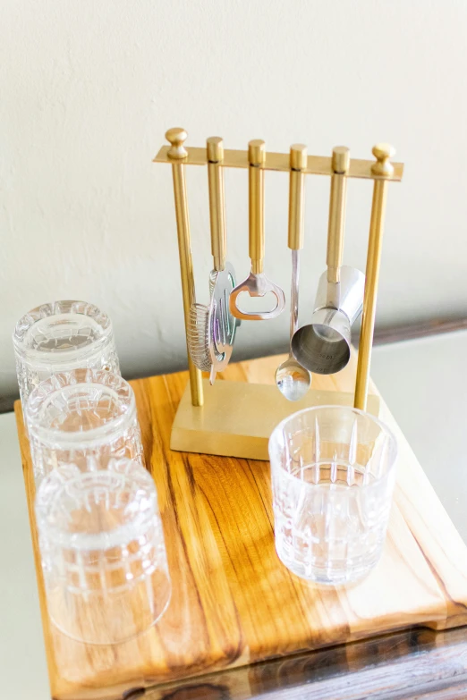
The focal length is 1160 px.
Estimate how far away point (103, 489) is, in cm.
80.7
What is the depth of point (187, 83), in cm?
97.9
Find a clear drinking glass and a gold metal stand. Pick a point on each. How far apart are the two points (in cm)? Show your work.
Clear drinking glass: at (102, 552), depth ≈ 77.8 cm
Gold metal stand: at (256, 401), depth ≈ 96.0 cm
Offset across the image ≈ 14.1 cm
Depth offset = 96.0 − 77.8 = 18.2 cm
Straight-line distance = √(offset across the image² + depth offset²) = √(14.1² + 18.2²) = 23.0 cm
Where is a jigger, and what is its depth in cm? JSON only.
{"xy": [332, 290], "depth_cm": 86.2}
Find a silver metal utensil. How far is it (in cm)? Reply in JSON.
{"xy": [292, 367], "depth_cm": 91.6}
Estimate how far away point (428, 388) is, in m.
1.090
